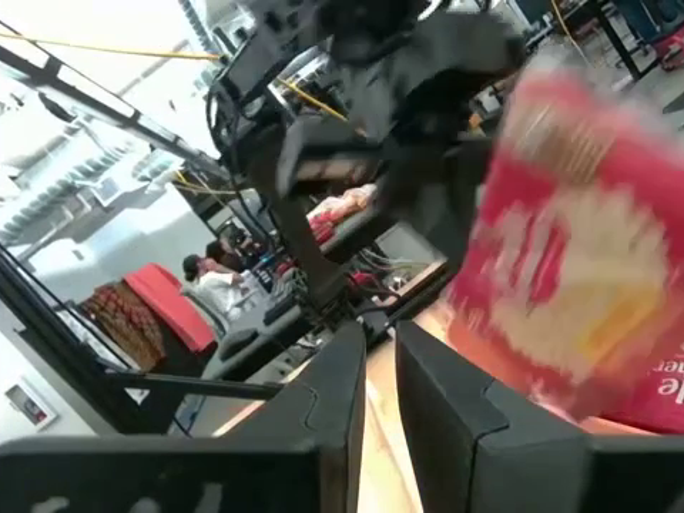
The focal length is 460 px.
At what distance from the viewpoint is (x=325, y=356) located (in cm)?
8.4

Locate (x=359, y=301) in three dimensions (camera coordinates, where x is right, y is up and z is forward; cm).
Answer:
(3.2, -8.2, 84.8)

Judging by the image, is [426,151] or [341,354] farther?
[426,151]

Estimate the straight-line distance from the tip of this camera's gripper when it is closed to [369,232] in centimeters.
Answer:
88.6

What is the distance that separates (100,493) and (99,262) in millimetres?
4690

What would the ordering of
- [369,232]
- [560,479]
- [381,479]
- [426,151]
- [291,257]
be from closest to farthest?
[560,479] < [426,151] < [381,479] < [291,257] < [369,232]

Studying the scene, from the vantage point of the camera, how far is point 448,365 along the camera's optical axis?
0.262 feet

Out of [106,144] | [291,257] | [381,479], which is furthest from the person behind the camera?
[106,144]

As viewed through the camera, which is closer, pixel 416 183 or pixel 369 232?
pixel 416 183

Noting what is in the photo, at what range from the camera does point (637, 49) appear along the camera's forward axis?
3992 millimetres

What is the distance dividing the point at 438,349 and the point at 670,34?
16.141ft

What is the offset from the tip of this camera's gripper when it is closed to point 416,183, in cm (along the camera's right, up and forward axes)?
(3.6, 6.4, 17.5)

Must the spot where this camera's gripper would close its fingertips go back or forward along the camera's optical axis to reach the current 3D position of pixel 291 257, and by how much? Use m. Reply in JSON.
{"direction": "forward", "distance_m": 0.579}

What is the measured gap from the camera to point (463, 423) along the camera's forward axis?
0.062m

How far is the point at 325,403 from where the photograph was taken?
6.6 centimetres

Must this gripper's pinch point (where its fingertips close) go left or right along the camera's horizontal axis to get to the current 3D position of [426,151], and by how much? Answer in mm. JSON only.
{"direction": "right", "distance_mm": 42}

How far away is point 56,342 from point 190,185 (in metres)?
4.080

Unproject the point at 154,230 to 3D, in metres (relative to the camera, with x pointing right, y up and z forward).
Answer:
(-1.769, 0.249, 4.345)

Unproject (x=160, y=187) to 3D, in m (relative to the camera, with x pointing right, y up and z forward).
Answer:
(-1.755, 0.668, 4.445)

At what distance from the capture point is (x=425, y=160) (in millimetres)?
282

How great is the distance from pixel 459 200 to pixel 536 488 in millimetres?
251

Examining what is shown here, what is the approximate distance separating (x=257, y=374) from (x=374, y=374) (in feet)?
1.057

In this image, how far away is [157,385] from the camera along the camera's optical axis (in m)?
0.718

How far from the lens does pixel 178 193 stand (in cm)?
448.1

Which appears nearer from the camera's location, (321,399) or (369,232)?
(321,399)

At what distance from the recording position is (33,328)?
2.172ft
